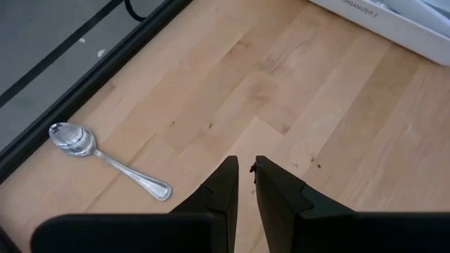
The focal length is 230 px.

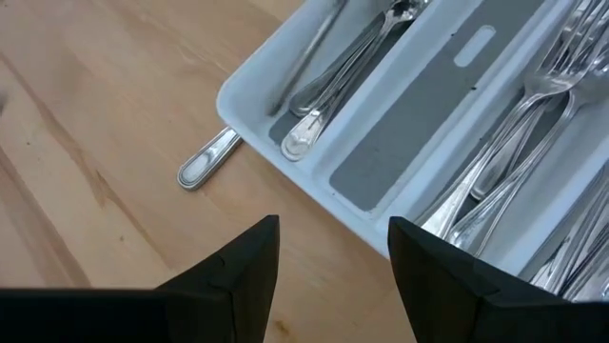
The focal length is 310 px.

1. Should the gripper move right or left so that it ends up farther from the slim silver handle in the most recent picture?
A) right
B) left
A
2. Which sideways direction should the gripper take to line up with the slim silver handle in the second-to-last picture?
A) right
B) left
B
